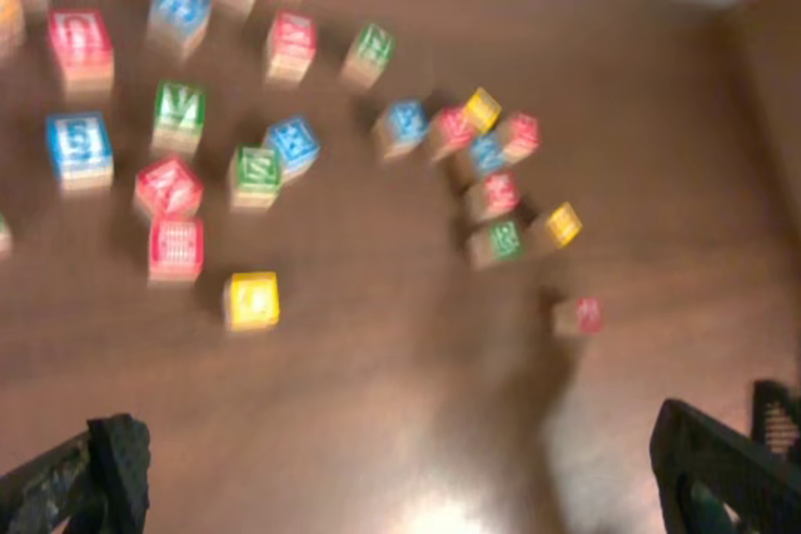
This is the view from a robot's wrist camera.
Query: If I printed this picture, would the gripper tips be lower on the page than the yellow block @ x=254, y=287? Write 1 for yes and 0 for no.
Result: 1
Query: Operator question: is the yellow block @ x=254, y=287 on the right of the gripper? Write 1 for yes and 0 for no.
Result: 0
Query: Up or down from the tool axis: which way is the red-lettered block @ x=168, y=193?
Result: down
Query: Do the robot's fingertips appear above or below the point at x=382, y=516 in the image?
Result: above
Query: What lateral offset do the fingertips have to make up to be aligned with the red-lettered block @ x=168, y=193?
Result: left: 5.7 inches
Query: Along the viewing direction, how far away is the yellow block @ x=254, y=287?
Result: 13.1 inches
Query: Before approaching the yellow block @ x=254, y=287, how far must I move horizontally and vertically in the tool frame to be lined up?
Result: left: 3.5 inches, then down: 3.4 inches
